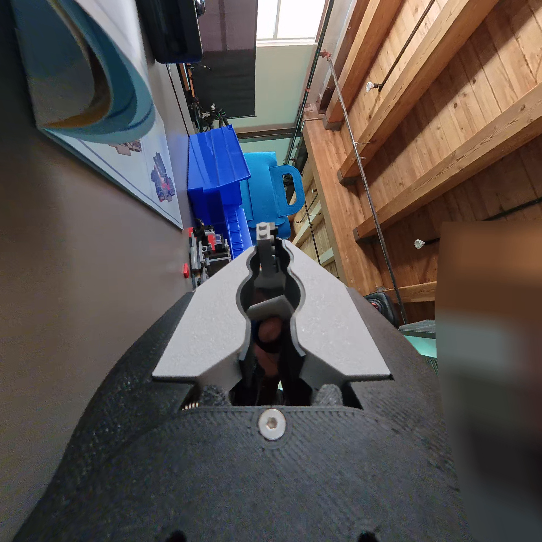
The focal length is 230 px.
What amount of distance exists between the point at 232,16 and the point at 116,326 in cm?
446.9

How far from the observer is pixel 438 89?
2.548 meters

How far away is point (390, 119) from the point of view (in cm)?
304.2

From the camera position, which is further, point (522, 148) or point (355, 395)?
point (522, 148)

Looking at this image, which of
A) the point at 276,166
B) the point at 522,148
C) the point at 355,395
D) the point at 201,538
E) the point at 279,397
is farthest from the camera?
the point at 522,148

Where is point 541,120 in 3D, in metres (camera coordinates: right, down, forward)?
(1.936, -1.077, 1.627)

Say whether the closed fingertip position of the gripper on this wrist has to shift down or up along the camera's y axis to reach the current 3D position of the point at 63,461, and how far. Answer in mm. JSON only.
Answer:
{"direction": "down", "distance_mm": 57}

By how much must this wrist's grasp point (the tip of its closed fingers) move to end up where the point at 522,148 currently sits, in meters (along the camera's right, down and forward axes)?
(2.137, -1.024, 1.781)

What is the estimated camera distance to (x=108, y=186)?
0.369 feet

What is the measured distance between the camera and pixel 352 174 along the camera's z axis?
13.904 feet

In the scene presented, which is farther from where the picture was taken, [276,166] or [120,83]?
[276,166]

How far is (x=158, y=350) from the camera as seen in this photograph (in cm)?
7.1

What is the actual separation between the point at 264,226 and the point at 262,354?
0.122 m

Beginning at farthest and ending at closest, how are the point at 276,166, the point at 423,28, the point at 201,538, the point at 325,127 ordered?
the point at 325,127 → the point at 423,28 → the point at 276,166 → the point at 201,538

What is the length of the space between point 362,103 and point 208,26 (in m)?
2.531

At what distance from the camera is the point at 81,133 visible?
0.255ft

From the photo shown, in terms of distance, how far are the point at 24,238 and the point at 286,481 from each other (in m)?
0.087

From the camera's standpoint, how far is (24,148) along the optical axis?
0.067 m

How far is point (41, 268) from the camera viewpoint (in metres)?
0.066

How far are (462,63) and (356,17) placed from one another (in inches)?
75.78

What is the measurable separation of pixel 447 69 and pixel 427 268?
2.235 metres

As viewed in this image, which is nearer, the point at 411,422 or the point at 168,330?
the point at 411,422

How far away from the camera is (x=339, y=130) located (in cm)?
468.2

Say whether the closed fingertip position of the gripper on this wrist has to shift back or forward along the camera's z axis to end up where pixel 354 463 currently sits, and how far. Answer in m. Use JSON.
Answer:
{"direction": "back", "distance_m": 0.108}

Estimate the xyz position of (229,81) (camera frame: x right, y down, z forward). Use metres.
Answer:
(-0.691, -3.128, 3.747)

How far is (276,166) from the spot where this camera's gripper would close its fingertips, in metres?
0.743

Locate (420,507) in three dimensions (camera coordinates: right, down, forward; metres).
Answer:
(0.026, 0.041, 0.040)
